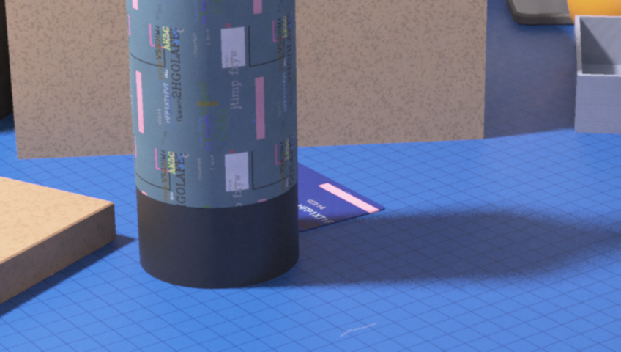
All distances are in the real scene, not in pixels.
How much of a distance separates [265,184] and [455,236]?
114mm

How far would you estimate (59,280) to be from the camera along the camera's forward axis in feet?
2.620

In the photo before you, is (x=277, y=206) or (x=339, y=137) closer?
(x=277, y=206)

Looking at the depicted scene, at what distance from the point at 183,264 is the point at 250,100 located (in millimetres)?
84

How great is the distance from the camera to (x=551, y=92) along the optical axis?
3.440 feet

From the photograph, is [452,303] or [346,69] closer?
[452,303]

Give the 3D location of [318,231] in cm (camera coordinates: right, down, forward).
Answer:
(0.4, 2.7, 85.0)

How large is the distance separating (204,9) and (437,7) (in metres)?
0.233

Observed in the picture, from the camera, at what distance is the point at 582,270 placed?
0.802m

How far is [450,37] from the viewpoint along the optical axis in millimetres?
949

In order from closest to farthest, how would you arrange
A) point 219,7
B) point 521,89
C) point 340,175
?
point 219,7 → point 340,175 → point 521,89

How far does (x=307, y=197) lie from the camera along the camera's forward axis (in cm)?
89.0

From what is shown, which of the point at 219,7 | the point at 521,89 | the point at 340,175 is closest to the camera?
the point at 219,7

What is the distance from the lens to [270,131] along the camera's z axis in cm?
77.1

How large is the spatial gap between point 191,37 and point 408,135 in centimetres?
24.9

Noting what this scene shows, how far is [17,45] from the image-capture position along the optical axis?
3.042 feet

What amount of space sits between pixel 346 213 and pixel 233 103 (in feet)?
0.439

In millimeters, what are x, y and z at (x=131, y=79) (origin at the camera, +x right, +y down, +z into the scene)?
(-81, -44, 780)

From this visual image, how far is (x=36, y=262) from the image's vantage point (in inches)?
31.13

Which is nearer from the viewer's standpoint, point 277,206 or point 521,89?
point 277,206

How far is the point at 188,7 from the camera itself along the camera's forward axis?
741mm

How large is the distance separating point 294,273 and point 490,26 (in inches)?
16.93

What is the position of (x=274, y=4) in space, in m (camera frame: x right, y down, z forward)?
(-0.016, -0.075, 0.753)
